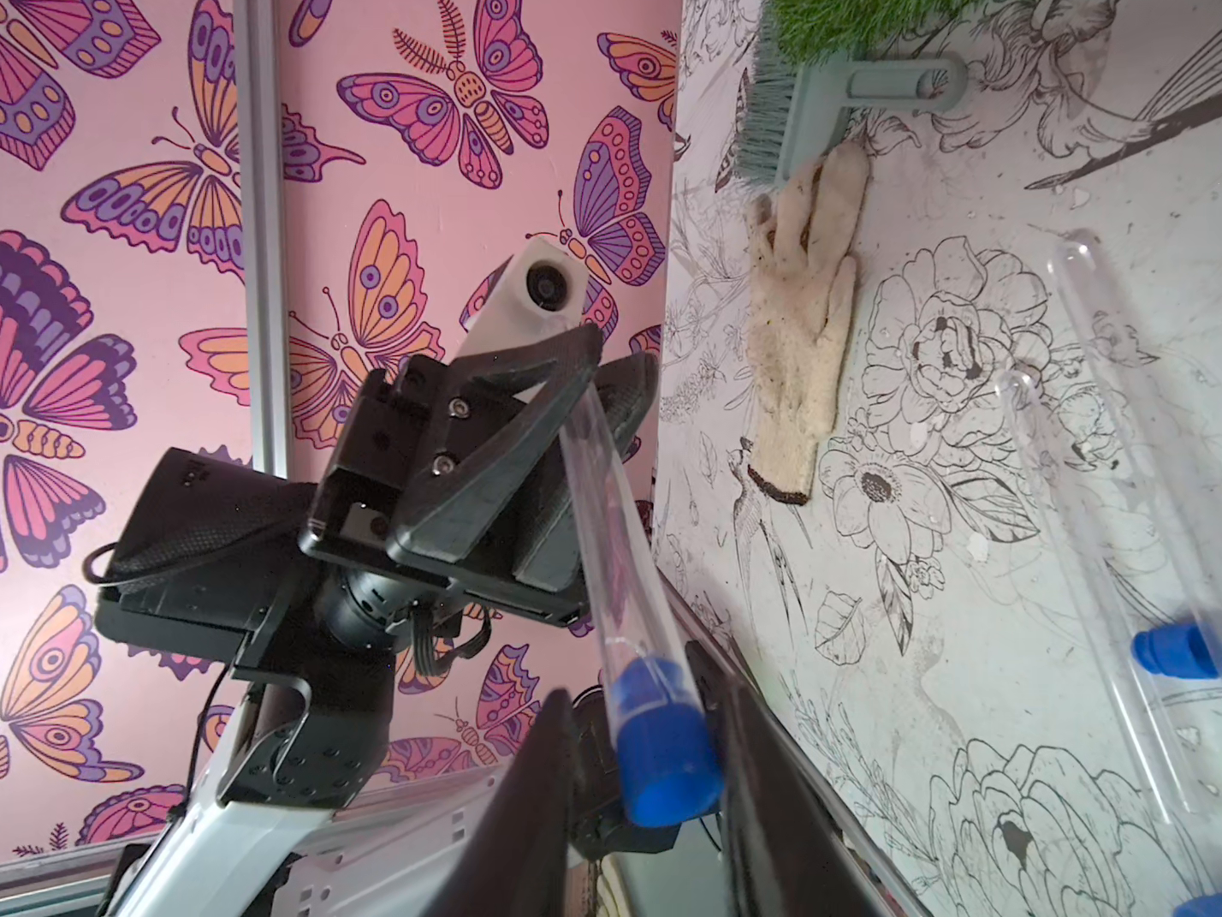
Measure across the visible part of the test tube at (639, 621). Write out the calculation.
Physical span ≈ 9.8 cm
Opposite edges: (595, 393), (679, 823)
Span in pixels = √((679 - 595)² + (823 - 393)²) = 438 px
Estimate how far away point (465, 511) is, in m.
0.168
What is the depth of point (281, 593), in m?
0.228
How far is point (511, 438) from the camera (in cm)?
16.2
